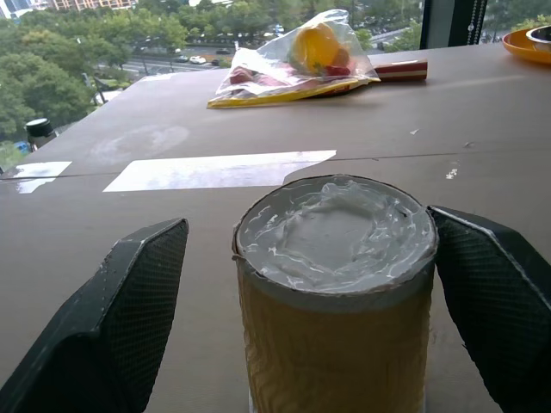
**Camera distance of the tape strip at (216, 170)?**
It's about 33.7 cm away.

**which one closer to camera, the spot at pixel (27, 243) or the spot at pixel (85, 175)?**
Should be the spot at pixel (27, 243).

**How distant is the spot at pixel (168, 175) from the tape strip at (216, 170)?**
Looks like 4.9 cm.

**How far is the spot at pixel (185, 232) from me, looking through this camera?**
10.1 cm or so.

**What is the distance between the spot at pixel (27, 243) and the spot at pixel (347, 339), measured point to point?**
Looks like 28.6 cm.

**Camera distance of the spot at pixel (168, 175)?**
Estimated at 34.0 cm.

